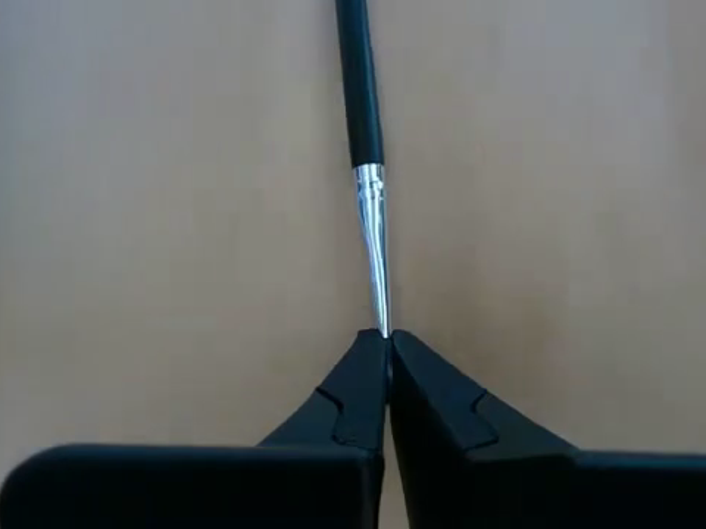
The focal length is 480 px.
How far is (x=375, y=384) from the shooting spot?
77 mm

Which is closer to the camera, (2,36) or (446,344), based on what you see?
(446,344)

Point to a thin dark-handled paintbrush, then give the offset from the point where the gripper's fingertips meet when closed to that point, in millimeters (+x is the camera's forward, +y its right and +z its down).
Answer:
(359, 118), offset (9, -5, -56)

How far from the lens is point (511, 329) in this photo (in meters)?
0.111

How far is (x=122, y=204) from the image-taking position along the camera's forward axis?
0.436 ft

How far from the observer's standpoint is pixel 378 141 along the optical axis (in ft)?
0.390

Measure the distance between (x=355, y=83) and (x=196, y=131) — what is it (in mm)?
46

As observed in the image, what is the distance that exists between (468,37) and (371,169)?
0.042 metres

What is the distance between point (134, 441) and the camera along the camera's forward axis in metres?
0.124

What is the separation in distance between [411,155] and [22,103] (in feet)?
0.398

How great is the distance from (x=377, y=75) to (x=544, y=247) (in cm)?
6.0

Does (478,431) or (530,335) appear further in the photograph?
(530,335)

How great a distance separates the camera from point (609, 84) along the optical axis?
113mm

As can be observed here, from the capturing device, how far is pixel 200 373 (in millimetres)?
123

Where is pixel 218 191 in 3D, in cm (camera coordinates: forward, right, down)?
(12.8, -3.7, -2.0)

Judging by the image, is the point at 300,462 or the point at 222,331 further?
the point at 222,331

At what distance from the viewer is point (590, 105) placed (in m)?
0.114

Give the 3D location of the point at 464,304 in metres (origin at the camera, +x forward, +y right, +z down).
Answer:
(0.113, 0.026, 0.010)
